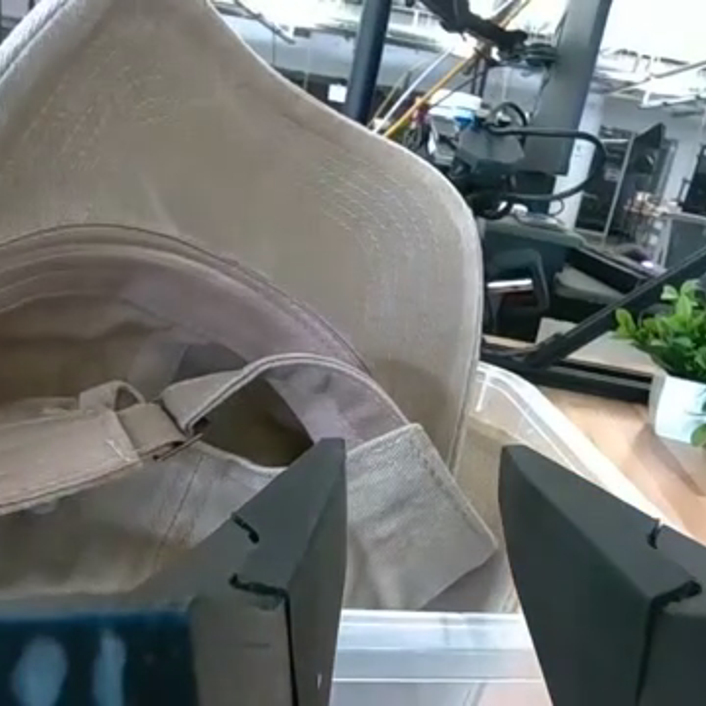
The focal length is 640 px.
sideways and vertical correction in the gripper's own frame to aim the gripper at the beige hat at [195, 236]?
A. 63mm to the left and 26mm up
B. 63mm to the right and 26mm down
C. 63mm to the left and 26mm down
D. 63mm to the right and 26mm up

A

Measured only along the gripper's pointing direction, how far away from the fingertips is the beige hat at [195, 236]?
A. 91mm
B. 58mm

A

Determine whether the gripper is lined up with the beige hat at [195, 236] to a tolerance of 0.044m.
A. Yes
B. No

B

